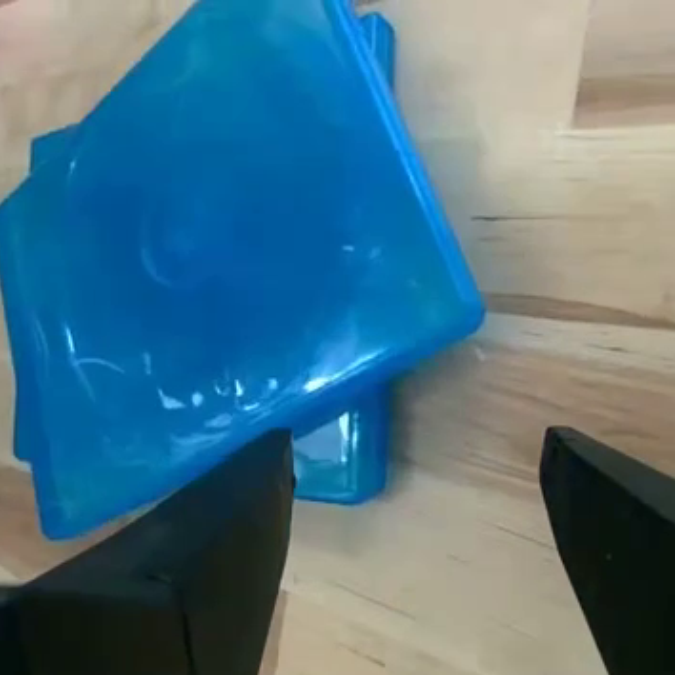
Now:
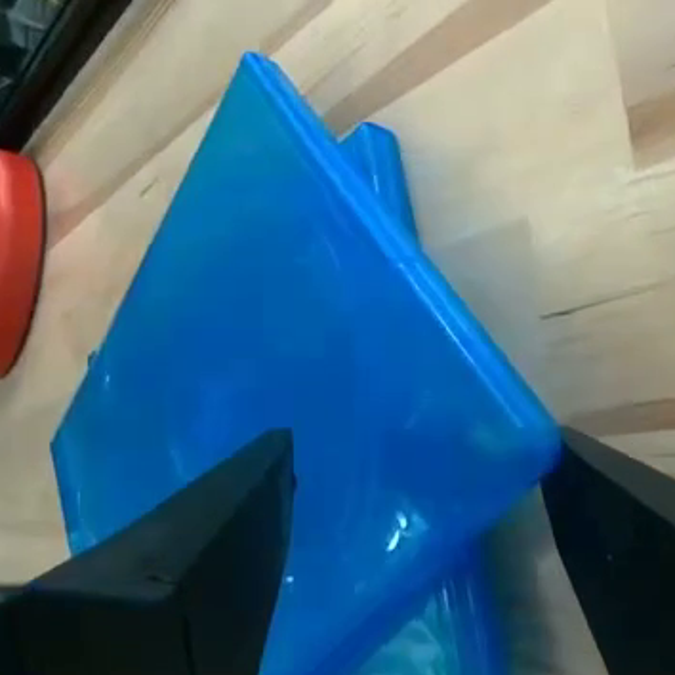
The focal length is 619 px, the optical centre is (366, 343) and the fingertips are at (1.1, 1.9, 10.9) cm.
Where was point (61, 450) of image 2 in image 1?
[3, 222]
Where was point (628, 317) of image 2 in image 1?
[532, 234]
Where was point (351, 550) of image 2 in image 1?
[299, 351]
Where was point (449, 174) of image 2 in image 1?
[431, 80]
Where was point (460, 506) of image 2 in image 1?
[394, 341]
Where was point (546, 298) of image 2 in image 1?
[480, 204]
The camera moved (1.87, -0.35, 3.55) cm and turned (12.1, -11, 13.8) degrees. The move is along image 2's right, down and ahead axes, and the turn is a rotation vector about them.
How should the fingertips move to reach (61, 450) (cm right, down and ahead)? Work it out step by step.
Same point in image 1: (3, 222)
Lens distortion: small
With the camera's turn undone = (3, 222) rotated by (-12.1, 11, -13.8) degrees = (147, 426)
Parallax in x = 147 - 61 = 86 px
Pixels from centre = 147 - 366 = -219 px
Depth = (focal length * move right - pixels from centre * move ahead) / parallax = (619 * 1.87 - (-219) * 3.55) / 86 = (1157.53 - (-777.45)) / 86 = 1934.98 / 86 = 22.5 cm
Right of the camera = (x - centre x) * depth / focal length = (61 - 366) * 22.5 / 619 = -11.1 cm
Down from the camera = (y - centre y) * depth / focal length = (450 - 343) * 22.5 / 619 = 3.9 cm
From the fingertips = (right, down, depth) - fingertips = (-11.1, 3.9, 22.5) - (1.1, 1.9, 10.9) = (-12.2, 2.0, 11.6) cm
Between the fingers? no
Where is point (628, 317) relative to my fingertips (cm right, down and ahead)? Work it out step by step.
Same point in image 1: (532, 234)
Lens distortion: small, but the parallax is too slight for a reliable depth
Depth by eye: about 10.9 cm
Right of the camera = (x - centre x) * depth / focal length = (628 - 366) * 10.9 / 619 = 4.6 cm
Down from the camera = (y - centre y) * depth / focal length = (317 - 343) * 10.9 / 619 = -0.5 cm
From the fingertips = (right, down, depth) - fingertips = (4.6, -0.5, 10.9) - (1.1, 1.9, 10.9) = (3.5, -2.4, 0.0) cm
Between the fingers? no
